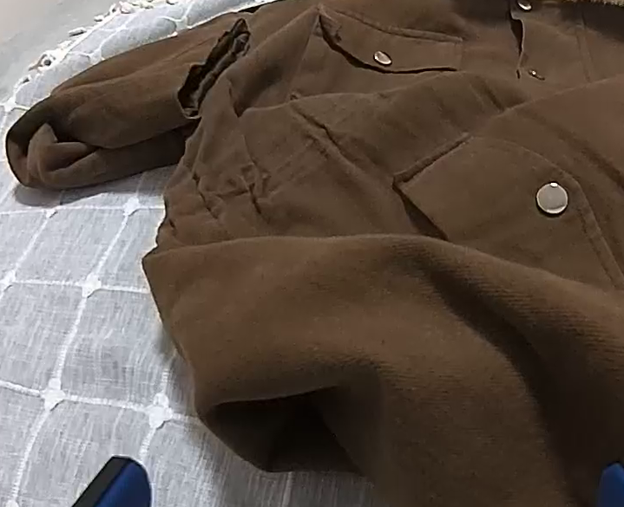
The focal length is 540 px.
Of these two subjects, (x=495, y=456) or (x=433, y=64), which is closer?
(x=495, y=456)

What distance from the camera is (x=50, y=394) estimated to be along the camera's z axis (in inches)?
9.68

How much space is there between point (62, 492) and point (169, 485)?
0.055 m

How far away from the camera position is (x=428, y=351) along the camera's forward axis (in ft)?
0.467

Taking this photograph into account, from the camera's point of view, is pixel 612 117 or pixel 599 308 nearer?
pixel 599 308

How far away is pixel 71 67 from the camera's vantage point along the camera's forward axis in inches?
18.85

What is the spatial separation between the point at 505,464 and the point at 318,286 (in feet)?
0.256

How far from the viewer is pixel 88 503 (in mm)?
86

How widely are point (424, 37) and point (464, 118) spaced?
0.511 feet

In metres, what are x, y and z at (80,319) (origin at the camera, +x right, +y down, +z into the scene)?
(-0.129, 0.033, 0.276)

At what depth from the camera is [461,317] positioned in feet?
0.476

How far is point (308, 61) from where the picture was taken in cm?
38.7

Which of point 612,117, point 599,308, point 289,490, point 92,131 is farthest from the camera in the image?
point 92,131

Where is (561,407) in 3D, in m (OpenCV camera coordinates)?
(0.066, 0.040, 0.127)

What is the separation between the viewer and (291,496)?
0.190 metres

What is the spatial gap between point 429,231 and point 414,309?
0.361ft

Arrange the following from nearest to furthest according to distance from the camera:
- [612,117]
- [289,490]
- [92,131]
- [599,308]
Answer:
[599,308]
[289,490]
[612,117]
[92,131]

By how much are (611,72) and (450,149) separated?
0.192 metres

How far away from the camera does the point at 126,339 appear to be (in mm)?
261

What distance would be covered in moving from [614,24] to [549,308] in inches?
16.03

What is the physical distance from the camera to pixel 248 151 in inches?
12.36

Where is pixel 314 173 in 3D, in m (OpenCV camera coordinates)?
(0.001, -0.044, 0.295)

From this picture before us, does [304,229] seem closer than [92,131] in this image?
Yes
